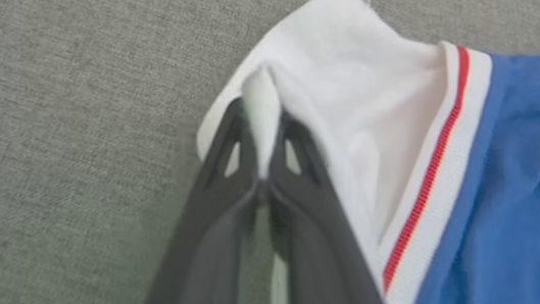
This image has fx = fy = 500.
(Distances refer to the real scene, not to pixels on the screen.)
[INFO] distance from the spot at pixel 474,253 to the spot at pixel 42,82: 14 cm
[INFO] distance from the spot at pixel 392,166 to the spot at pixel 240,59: 6 cm
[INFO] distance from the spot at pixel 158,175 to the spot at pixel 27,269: 4 cm
